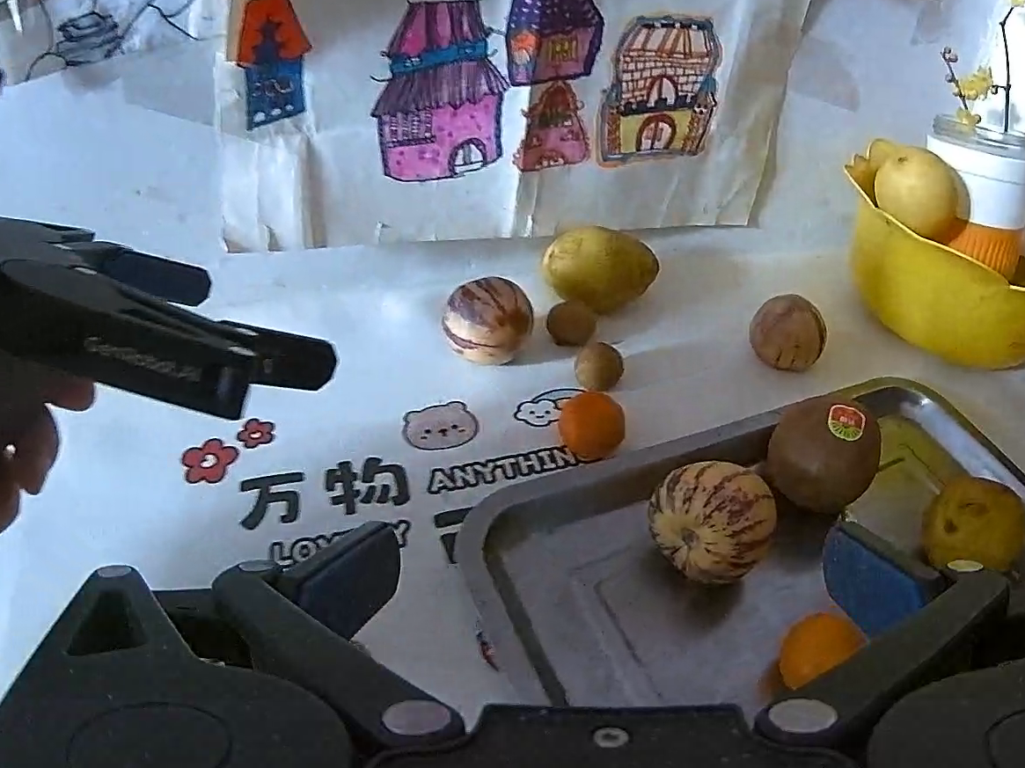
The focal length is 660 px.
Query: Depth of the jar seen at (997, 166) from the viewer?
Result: Approx. 14.0 inches
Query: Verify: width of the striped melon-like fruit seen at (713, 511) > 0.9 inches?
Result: Yes
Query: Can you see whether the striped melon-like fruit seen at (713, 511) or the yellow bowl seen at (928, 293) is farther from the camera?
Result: The yellow bowl
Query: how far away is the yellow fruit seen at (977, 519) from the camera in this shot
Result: Approx. 10.2 inches
